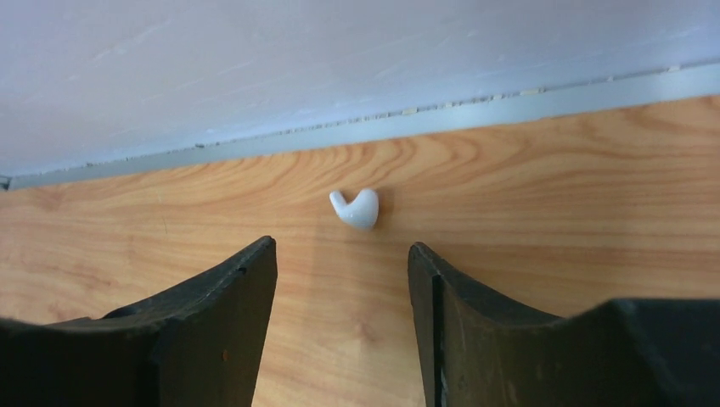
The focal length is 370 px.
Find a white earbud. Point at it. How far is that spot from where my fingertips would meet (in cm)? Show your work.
Where the fingertips would meet: pixel (341, 245), depth ≈ 14.9 cm
White earbud: pixel (356, 212), depth ≈ 16.2 cm
Ahead = object depth - fingertip depth = 16.2 - 14.9 = 1.3 cm
Right of the fingertips ≈ 0.6 cm
Down from the fingertips ≈ -1.3 cm
Straight-line distance = √(ahead² + right² + down²) = √(1.3² + 0.6² + (-1.3)²) = 1.9 cm
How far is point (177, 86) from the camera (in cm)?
18.6
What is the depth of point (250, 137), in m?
0.239
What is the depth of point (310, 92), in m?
0.174
